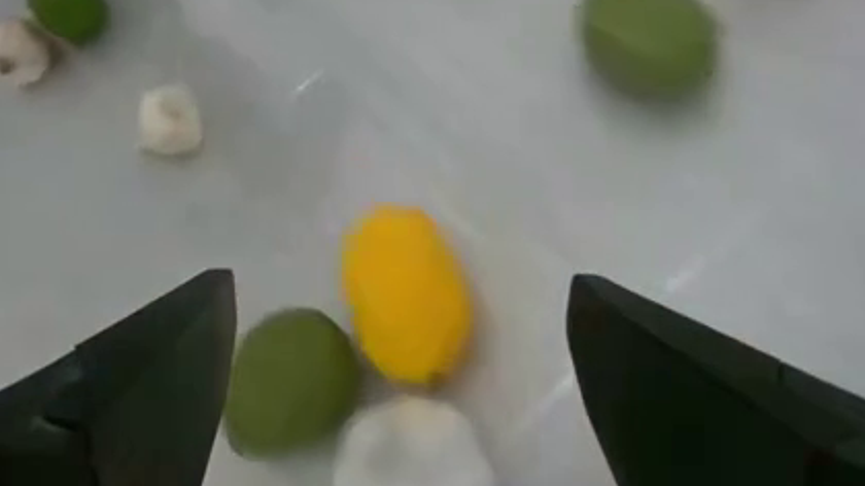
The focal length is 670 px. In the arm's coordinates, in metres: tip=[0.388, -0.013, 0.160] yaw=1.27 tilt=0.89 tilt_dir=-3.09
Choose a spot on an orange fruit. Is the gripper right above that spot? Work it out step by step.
Orange fruit: pixel (402, 295)
Spot straight below the gripper: (544, 411)
Error right in the image ≈ -0.039 m
Error up in the image ≈ 0.036 m
Image right, in the arm's axes = (cos(yaw), sin(yaw)) = (cos(1.27), sin(1.27)) = (0.296, 0.955)
Image up, in the arm's axes = (-sin(yaw), cos(yaw)) = (-0.955, 0.296)
Move = error right · image right + error up · image up = -0.039 · (0.296, 0.955) + 0.036 · (-0.955, 0.296) = (-0.046, -0.027) m
Target = tip + move = (0.388, -0.013) + (-0.046, -0.027) = (0.342, -0.040) m
Distance to move = √((-0.046)² + (-0.027)²) = 0.053 m
Lined up (within 0.02 m)? 0.053 ≥ 0.02, so no
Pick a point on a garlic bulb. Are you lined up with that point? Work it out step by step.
Garlic bulb: pixel (408, 464)
Spot straight below the gripper: (544, 411)
Error right in the image ≈ -0.038 m
Error up in the image ≈ -0.019 m
Image right, in the arm's axes = (cos(yaw), sin(yaw)) = (cos(1.27), sin(1.27)) = (0.296, 0.955)
Image up, in the arm's axes = (-sin(yaw), cos(yaw)) = (-0.955, 0.296)
Move = error right · image right + error up · image up = -0.038 · (0.296, 0.955) + (-0.019) · (-0.955, 0.296) = (0.007, -0.042) m
Target = tip + move = (0.388, -0.013) + (0.007, -0.042) = (0.395, -0.055) m
Distance to move = √(0.007² + (-0.042)²) = 0.043 m
Lined up (within 0.02 m)? 0.043 ≥ 0.02, so no
